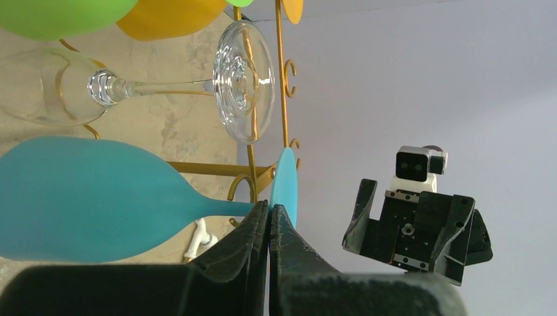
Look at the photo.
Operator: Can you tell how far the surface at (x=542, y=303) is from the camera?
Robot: 65.1 cm
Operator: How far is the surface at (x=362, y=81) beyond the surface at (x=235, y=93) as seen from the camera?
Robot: 64.1 cm
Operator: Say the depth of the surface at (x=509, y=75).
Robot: 68.7 cm
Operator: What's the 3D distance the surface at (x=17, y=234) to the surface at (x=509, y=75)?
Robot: 90.1 cm
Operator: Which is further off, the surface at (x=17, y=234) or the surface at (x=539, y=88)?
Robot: the surface at (x=539, y=88)
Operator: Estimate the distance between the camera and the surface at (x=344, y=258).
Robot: 80.7 cm
